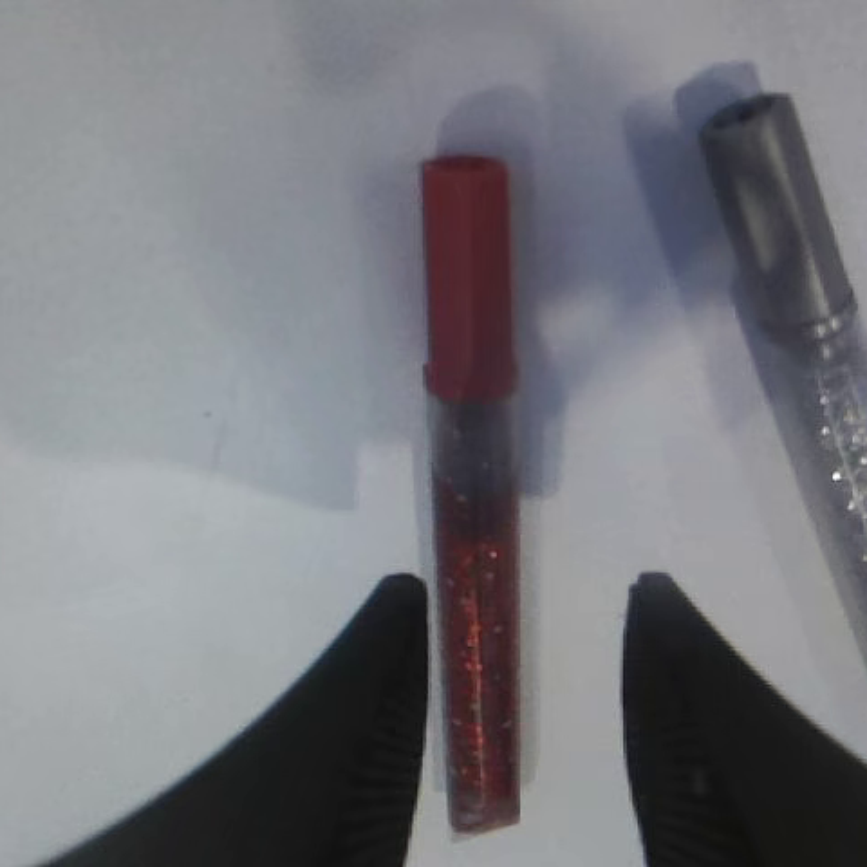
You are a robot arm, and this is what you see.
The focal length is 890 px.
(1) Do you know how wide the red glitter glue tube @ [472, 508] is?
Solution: About 0.5 in, judging by the image.
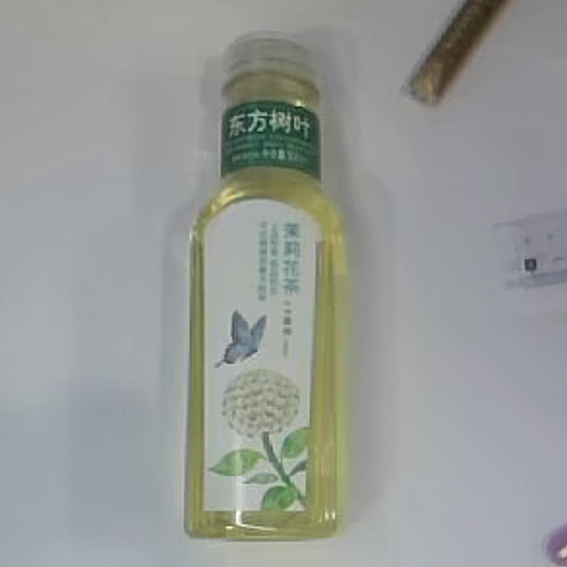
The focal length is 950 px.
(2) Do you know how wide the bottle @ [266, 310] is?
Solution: About 2.4 in, judging by the image.
